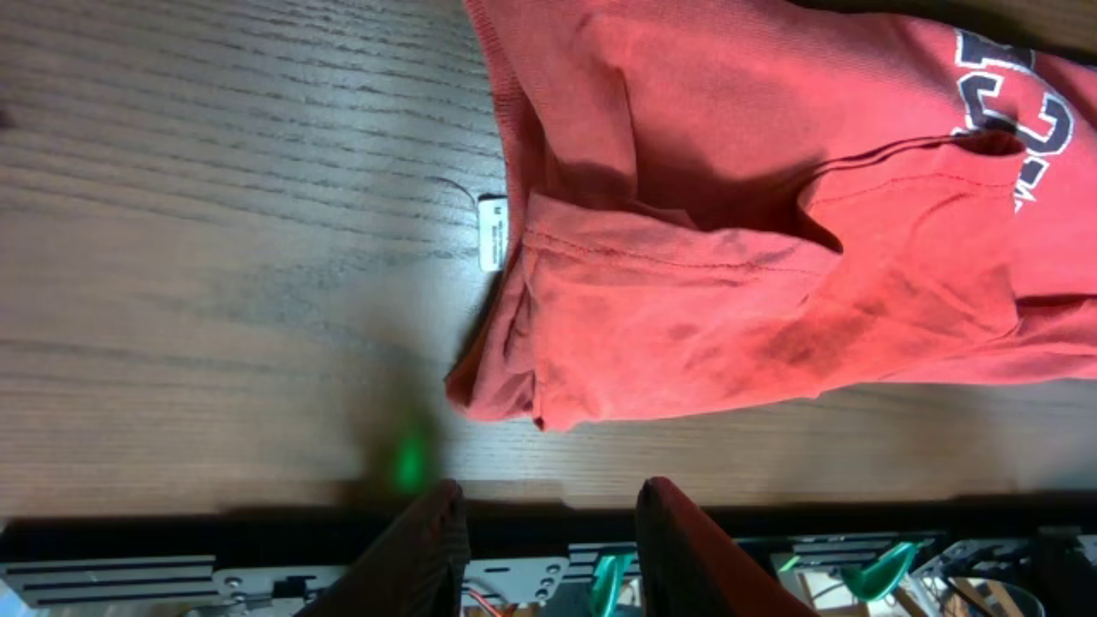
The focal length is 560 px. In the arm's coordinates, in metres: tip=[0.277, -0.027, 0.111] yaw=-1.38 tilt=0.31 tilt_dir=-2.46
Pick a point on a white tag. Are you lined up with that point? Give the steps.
White tag: at (492, 204)
Going straight down, the gripper lands at: (498, 170)
Offset right in the picture: about -0.002 m
Offset up in the picture: about -0.015 m
Picture right, in the arm's axes = (cos(yaw), sin(yaw)) = (cos(-1.38), sin(-1.38)) = (0.190, -0.982)
Picture up, in the arm's axes = (-sin(yaw), cos(yaw)) = (0.982, 0.190)
Move = offset right * picture right + offset up * picture up = -0.002 * (0.190, -0.982) + (-0.015) * (0.982, 0.190) = (-0.015, -0.001) m
Target = tip + move = (0.277, -0.027) + (-0.015, -0.001) = (0.262, -0.028) m
Distance to move = sqrt((-0.015)^2 + (-0.001)^2) = 0.015 m
Lined up (within 0.02 m)? 0.015 < 0.02, so yes
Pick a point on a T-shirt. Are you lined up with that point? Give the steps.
T-shirt: at (801, 179)
Going straight down, the gripper lands at: (498, 170)
Offset right in the picture: about 0.101 m
Offset up in the picture: about -0.002 m
Picture right, in the arm's axes = (cos(yaw), sin(yaw)) = (cos(-1.38), sin(-1.38)) = (0.190, -0.982)
Picture up, in the arm's axes = (-sin(yaw), cos(yaw)) = (0.982, 0.190)
Move = offset right * picture right + offset up * picture up = 0.101 * (0.190, -0.982) + (-0.002) * (0.982, 0.190) = (0.017, -0.100) m
Target = tip + move = (0.277, -0.027) + (0.017, -0.100) = (0.294, -0.127) m
Distance to move = sqrt(0.017^2 + (-0.100)^2) = 0.101 m
Lined up (within 0.02 m)? 0.101 >= 0.02, so no
